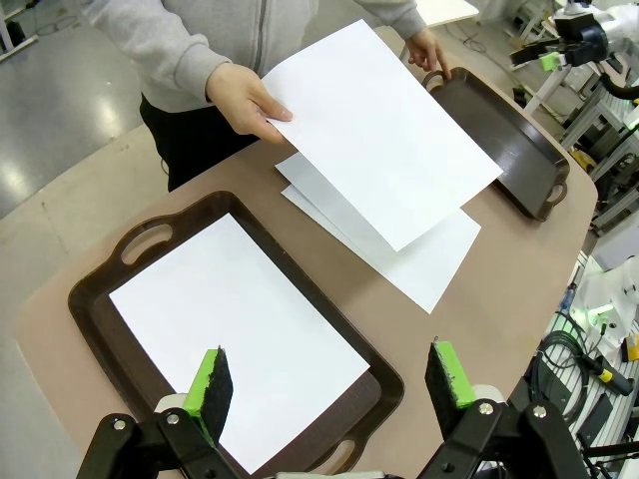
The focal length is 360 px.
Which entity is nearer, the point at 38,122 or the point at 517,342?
the point at 517,342

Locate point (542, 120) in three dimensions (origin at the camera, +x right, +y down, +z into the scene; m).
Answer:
(1.731, -0.957, 2.288)

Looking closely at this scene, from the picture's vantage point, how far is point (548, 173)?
72.3cm

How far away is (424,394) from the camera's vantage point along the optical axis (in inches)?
18.14

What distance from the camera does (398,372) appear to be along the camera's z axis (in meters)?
0.469

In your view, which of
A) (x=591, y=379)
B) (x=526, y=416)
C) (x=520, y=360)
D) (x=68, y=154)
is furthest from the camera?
(x=68, y=154)

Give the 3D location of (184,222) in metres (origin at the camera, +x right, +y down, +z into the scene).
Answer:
(-0.191, -0.032, 0.491)

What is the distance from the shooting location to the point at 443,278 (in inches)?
21.57

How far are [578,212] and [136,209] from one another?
5.259ft

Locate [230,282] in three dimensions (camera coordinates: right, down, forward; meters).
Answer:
(-0.118, 0.052, 0.474)

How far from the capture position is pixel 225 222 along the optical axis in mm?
511

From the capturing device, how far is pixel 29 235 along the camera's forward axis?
4.201ft

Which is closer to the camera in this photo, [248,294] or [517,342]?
[248,294]

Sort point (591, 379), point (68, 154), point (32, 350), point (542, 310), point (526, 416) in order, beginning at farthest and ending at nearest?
point (68, 154) → point (591, 379) → point (542, 310) → point (32, 350) → point (526, 416)

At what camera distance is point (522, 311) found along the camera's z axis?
1.804 ft

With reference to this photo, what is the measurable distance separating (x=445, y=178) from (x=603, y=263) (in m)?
1.998

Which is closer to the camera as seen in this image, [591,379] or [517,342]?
[517,342]

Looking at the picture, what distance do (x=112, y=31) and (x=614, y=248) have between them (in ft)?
7.739

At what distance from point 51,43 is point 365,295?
2.953m

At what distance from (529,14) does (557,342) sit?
4.379m

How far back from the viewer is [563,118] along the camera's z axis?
92.48 inches

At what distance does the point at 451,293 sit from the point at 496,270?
0.112 m

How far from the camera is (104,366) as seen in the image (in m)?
0.373
